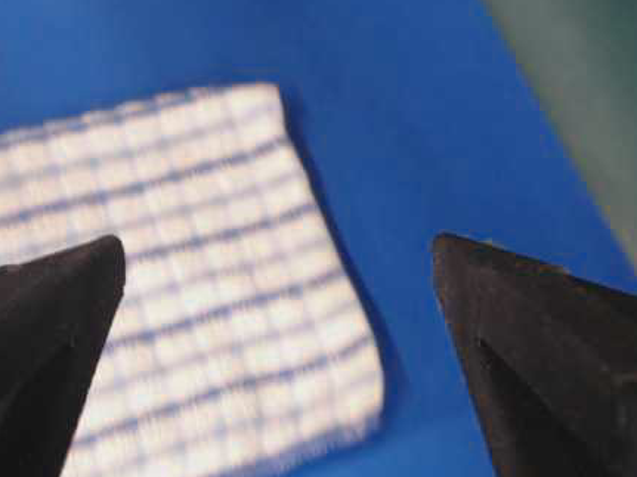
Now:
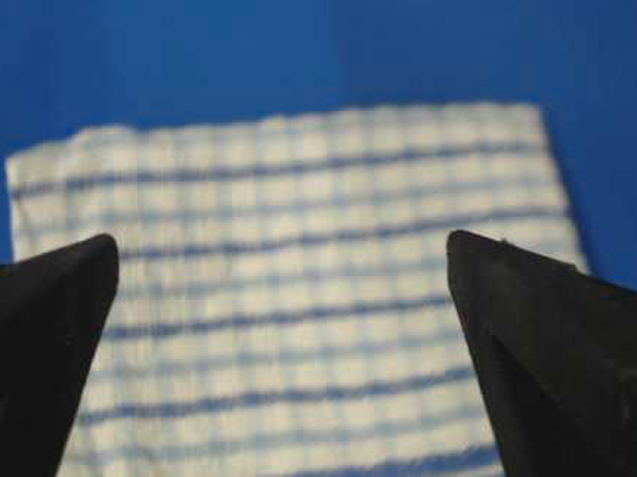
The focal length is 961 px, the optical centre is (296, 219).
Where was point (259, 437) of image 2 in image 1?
out of view
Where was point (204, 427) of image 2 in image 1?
out of view
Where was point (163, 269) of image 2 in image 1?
out of view
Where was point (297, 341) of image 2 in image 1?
out of view
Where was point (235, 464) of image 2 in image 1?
out of view
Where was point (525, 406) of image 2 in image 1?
on the gripper
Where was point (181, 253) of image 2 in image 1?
out of view
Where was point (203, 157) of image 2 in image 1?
out of view
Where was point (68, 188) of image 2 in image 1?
out of view
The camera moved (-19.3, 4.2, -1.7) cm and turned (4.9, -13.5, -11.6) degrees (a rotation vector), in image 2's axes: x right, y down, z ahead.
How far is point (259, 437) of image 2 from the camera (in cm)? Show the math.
In image 1: out of view, so can't triangulate
Depth ≈ 28.9 cm
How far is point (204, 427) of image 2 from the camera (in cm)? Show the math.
In image 1: out of view, so can't triangulate
Depth ≈ 29.1 cm
